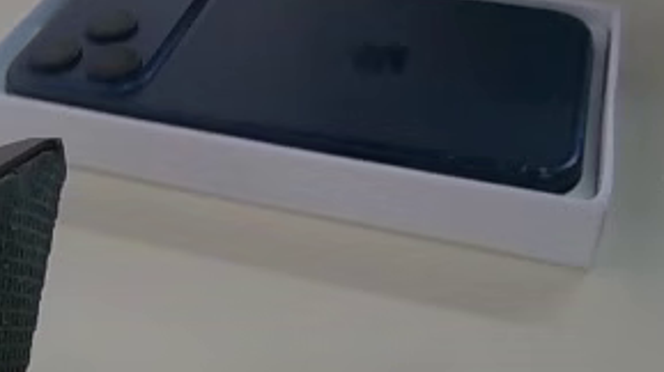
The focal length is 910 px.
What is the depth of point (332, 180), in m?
0.221
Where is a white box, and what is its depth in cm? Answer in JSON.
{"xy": [506, 219], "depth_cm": 21.1}
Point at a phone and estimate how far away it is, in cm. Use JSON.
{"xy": [465, 88], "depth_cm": 24.1}
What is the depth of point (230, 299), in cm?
21.4
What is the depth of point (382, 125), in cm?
23.0
